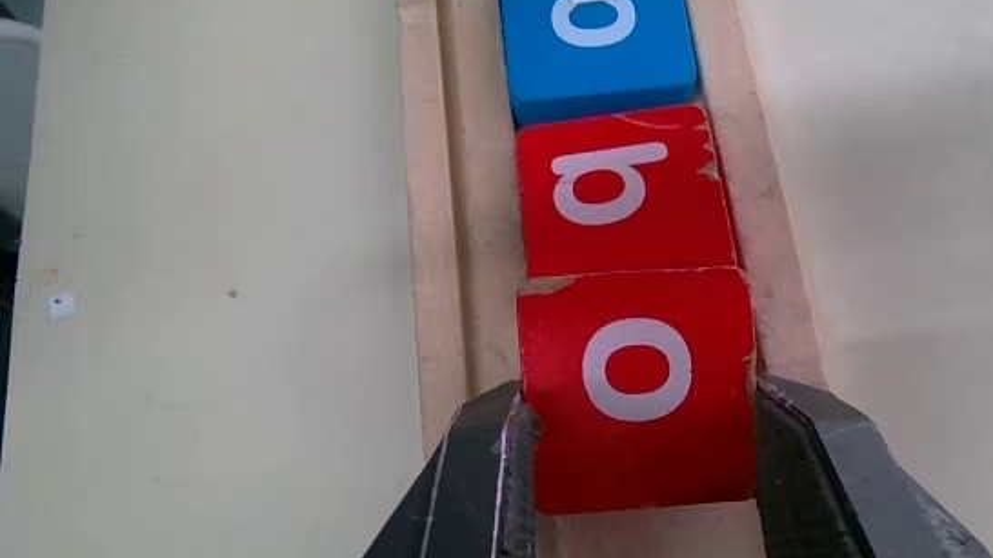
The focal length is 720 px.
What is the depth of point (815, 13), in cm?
13.1
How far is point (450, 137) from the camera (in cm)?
12.0
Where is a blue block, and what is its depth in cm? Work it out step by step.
Position in the image: (595, 28)
Endpoints: (504, 42), (686, 16)
Size in the image = sqrt((686 - 504)^2 + (42 - 16)^2) = 184 px
Physical size ≈ 3.1 cm
Depth = focal length * physical size / size in the image = 720 * 3.1 / 184 = 12.1 cm
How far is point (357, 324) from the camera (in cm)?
11.7
